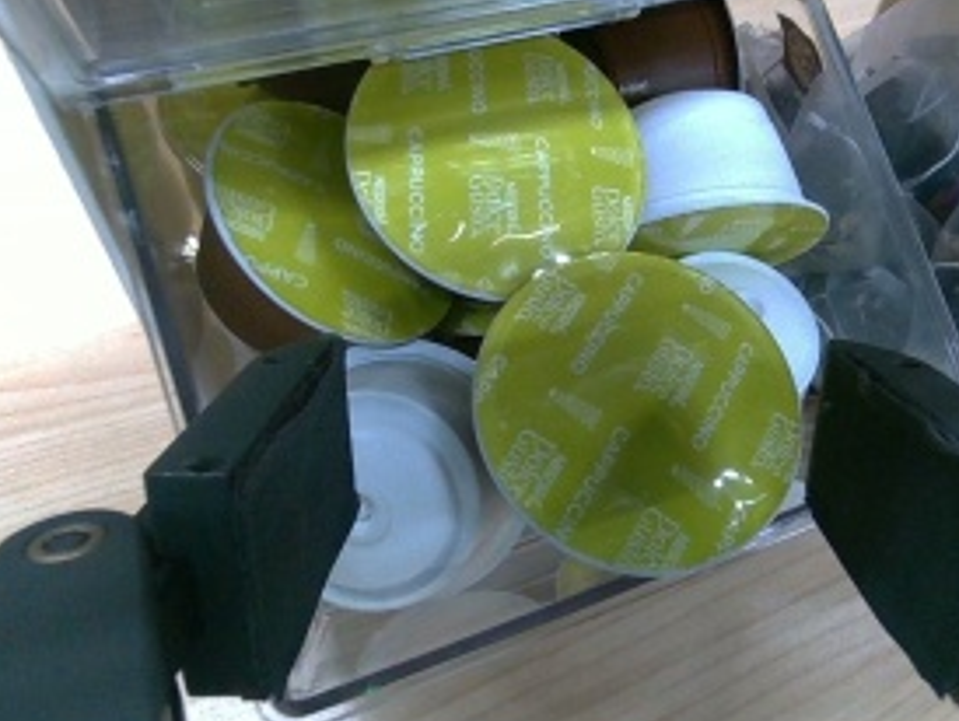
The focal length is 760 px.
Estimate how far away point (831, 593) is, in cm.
19.7
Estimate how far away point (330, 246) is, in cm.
13.8
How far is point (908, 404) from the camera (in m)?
0.080
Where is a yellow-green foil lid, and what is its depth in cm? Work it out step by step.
Pixel: (635, 397)
Endpoints: (518, 294), (755, 531)
Size in pixels = √((755 - 518)² + (531 - 294)²) = 335 px
Actual size ≈ 5.2 cm
Depth = focal length × actual size / size in pixels = 760 × 5.2 / 335 = 11.8 cm
